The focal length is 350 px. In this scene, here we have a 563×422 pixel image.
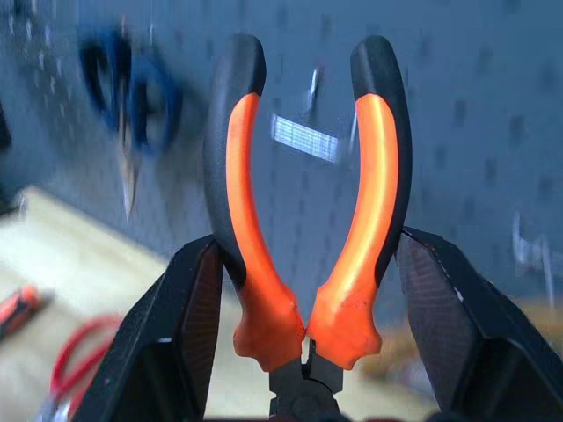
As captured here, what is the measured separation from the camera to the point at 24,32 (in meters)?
0.291

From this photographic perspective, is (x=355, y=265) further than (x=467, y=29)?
No

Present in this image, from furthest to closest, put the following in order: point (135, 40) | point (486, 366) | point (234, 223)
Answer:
point (135, 40), point (234, 223), point (486, 366)

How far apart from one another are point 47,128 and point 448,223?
0.393 m

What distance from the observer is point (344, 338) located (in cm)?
8.8

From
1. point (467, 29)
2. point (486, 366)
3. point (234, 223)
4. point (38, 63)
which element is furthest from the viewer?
point (38, 63)

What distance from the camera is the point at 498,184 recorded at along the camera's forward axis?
174mm

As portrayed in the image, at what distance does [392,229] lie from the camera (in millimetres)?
90

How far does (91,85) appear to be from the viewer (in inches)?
10.62

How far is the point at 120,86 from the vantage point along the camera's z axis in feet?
0.835

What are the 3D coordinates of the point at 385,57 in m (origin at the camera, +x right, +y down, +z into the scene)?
(0.029, -0.042, 0.093)

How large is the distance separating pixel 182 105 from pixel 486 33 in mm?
183

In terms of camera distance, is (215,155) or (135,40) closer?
(215,155)

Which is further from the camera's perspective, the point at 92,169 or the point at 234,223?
the point at 92,169

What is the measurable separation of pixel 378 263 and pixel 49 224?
1.640 ft

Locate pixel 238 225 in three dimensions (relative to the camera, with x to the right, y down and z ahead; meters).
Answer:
(-0.010, 0.004, 0.087)

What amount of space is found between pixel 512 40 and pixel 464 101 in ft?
0.095

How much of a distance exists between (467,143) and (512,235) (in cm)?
5.8

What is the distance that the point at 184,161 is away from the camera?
27.9cm

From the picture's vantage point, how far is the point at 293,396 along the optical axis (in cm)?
8.8

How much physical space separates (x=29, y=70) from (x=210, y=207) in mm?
341

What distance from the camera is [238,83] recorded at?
3.55 inches

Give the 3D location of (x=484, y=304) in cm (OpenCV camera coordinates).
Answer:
(4.0, 1.8, 6.6)
